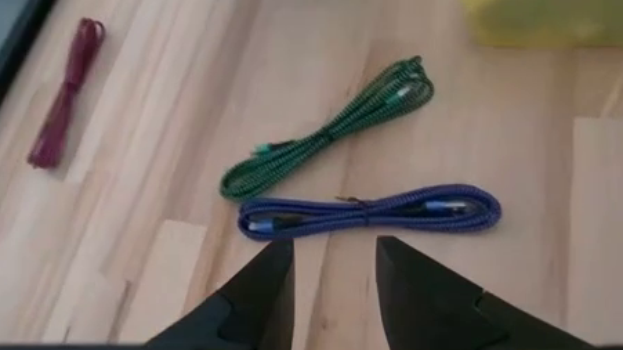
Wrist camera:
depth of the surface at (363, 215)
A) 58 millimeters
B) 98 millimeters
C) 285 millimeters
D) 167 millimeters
C
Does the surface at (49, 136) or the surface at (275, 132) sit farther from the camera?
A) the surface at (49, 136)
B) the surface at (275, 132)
A
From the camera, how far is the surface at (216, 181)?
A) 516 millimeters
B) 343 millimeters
B
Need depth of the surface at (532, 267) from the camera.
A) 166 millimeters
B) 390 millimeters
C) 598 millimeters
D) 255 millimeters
D
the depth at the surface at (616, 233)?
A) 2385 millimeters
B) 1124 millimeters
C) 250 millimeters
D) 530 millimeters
C
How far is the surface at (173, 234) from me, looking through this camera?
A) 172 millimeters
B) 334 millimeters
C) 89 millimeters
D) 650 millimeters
B
